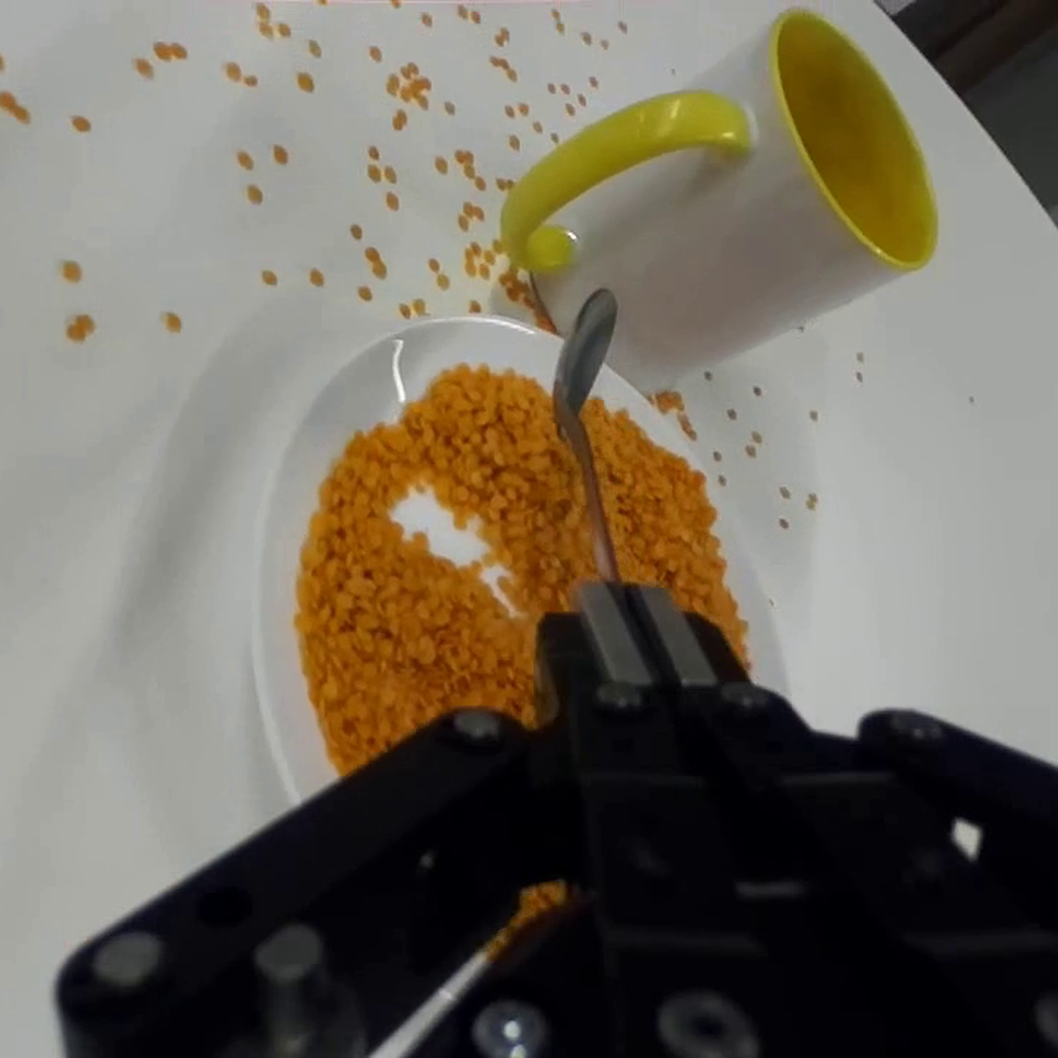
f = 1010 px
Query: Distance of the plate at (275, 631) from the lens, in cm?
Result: Approximately 21.6 centimetres.
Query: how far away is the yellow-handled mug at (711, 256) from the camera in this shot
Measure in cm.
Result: 28.4 centimetres, roughly.
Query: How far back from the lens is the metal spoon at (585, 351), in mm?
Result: Close to 247 millimetres.
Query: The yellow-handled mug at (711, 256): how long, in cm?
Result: Somewhere around 12.4 centimetres.
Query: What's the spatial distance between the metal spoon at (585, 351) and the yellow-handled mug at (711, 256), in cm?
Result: Straight line: 6.5 centimetres.
